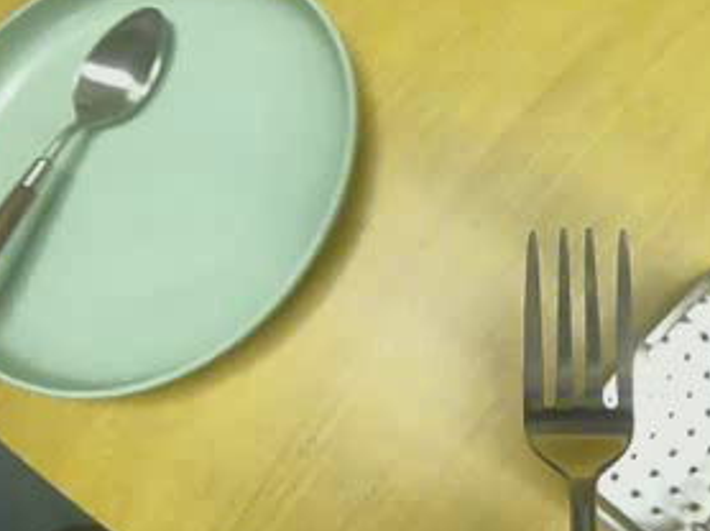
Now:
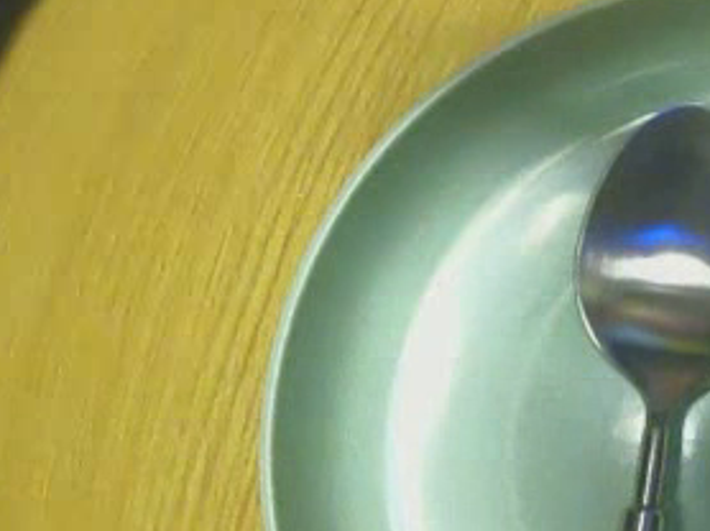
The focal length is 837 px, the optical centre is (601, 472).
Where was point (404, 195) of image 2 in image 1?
[18, 55]
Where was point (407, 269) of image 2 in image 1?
[8, 87]
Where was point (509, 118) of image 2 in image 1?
[71, 27]
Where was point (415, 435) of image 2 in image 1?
out of view
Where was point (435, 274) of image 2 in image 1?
[18, 91]
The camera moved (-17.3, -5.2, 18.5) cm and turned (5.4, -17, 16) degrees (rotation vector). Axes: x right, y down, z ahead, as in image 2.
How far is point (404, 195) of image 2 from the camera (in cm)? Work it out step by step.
In image 1: (18, 55)
Lens distortion: too large to triangulate
Depth ≈ 15.6 cm
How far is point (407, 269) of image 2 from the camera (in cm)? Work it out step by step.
In image 1: (8, 87)
Lens distortion: too large to triangulate
Depth ≈ 16.3 cm
